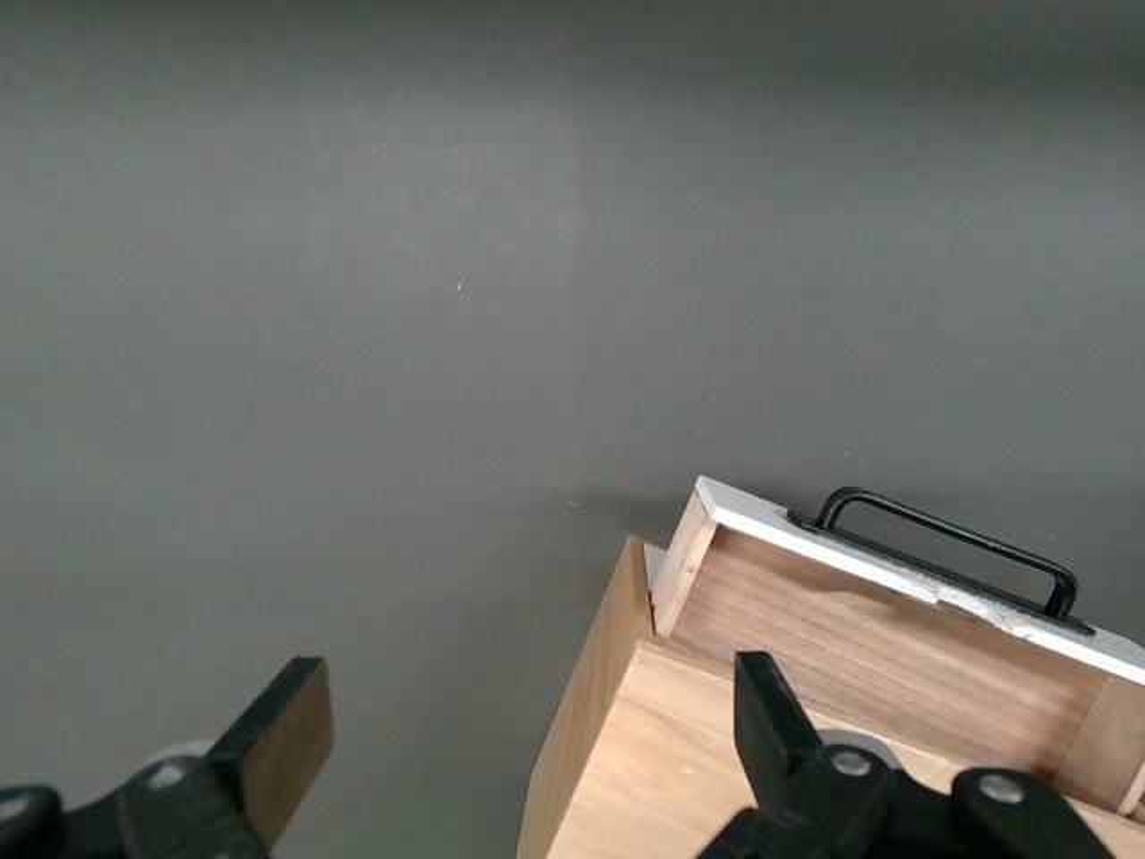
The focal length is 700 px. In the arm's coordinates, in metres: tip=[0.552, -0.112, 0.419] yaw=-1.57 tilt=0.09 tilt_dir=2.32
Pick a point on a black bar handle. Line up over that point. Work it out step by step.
Black bar handle: pixel (1063, 598)
Where the gripper would land: (598, 436)
Offset right in the picture ≈ 0.301 m
Offset up in the picture ≈ -0.086 m
Picture right, in the arm's axes = (cos(yaw), sin(yaw)) = (cos(-1.57), sin(-1.57)) = (0.001, -1.000)
Picture up, in the arm's axes = (-sin(yaw), cos(yaw)) = (1.000, 0.001)
Move = offset right × picture right + offset up × picture up = 0.301 × (0.001, -1.000) + (-0.086) × (1.000, 0.001) = (-0.086, -0.301) m
Goal = tip + move = (0.552, -0.112) + (-0.086, -0.301) = (0.466, -0.413) m
Length of the move = √((-0.086)² + (-0.301)²) = 0.313 m
Lined up before moving (within 0.02 m)? 0.313 ≥ 0.02, so no
